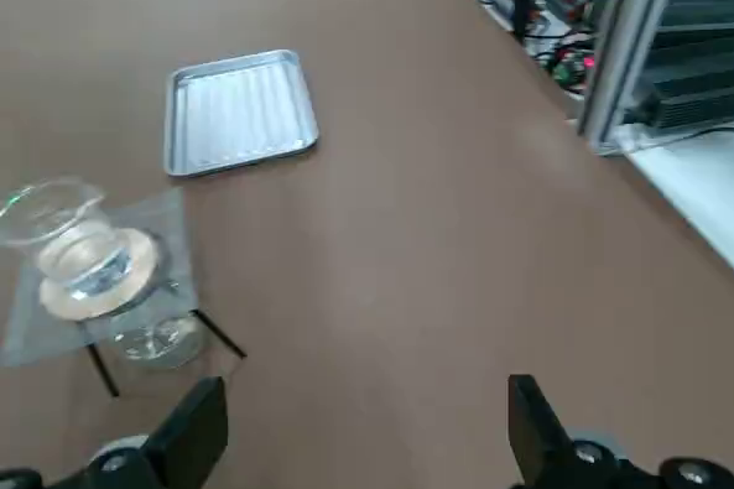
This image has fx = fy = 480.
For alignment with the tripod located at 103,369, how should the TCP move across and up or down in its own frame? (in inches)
9.7 in to the left; 4.4 in down.
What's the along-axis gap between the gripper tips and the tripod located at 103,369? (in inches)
About 9.5 in.
